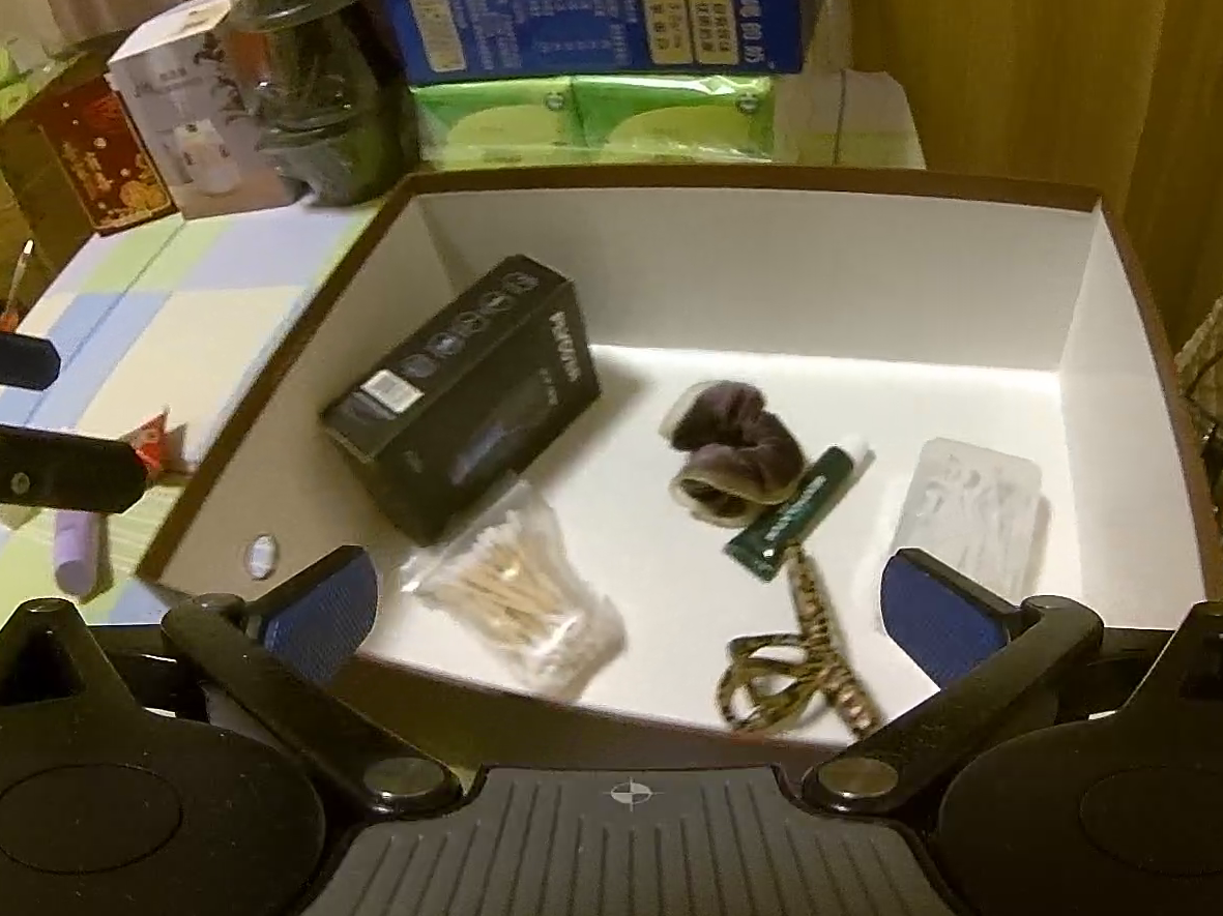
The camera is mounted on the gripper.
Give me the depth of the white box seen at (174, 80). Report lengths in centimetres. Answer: 52.3
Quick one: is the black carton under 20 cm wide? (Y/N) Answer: Y
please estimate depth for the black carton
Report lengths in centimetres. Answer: 33.4
